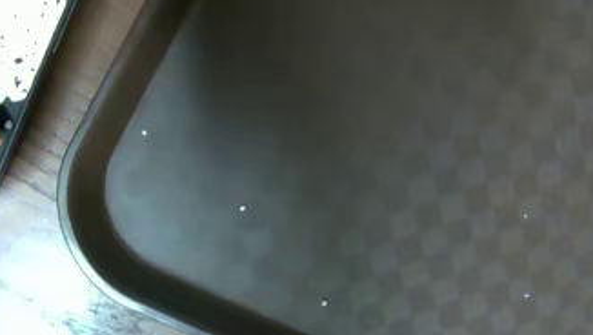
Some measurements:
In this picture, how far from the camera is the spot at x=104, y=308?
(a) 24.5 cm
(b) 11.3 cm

a

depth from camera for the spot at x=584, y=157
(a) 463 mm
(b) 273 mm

b

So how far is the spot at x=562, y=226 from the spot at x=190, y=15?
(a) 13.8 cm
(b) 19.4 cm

b

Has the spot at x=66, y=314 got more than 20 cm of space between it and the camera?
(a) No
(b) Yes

b

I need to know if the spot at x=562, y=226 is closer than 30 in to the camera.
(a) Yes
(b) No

a

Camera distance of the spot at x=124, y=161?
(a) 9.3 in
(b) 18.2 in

a

